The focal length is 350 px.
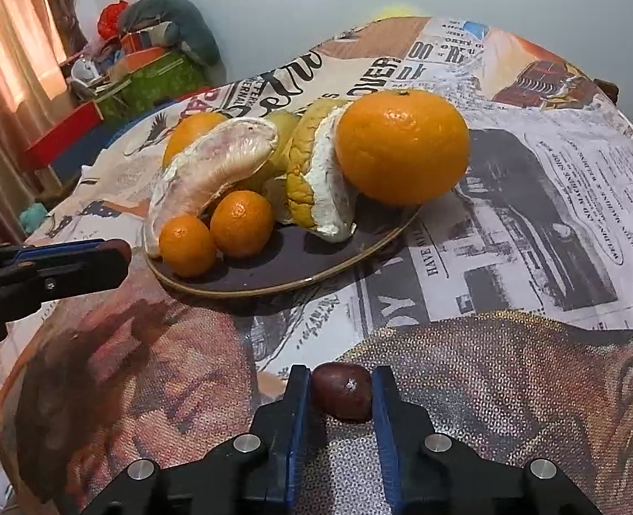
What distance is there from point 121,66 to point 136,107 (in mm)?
228

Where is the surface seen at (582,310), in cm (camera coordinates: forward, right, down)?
(12.7, 12.5, 2.1)

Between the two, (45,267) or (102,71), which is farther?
(102,71)

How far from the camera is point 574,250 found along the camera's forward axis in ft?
0.495

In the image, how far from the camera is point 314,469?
0.104 metres

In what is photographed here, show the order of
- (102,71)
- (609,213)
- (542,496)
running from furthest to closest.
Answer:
(102,71)
(609,213)
(542,496)

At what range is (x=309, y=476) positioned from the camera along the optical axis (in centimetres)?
10.2

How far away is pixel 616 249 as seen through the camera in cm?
15.2

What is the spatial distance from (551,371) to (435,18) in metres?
0.681

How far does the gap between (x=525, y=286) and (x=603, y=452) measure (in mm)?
85

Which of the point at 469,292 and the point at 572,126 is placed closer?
the point at 469,292

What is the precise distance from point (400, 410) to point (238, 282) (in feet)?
0.366

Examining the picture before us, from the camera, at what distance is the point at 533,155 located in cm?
20.7

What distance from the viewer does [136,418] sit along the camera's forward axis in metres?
0.129

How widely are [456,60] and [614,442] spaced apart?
52.3 cm

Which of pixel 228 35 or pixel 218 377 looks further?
pixel 228 35

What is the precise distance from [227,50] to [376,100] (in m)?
1.740

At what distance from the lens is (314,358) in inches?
5.49

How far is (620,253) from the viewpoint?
0.149 meters

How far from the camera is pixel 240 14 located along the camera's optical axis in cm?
133.6

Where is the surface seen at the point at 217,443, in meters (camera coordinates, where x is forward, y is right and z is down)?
(0.116, -0.040, 0.070)

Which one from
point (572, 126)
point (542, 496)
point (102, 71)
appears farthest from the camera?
point (102, 71)

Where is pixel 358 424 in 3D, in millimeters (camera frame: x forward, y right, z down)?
(115, 15, 60)
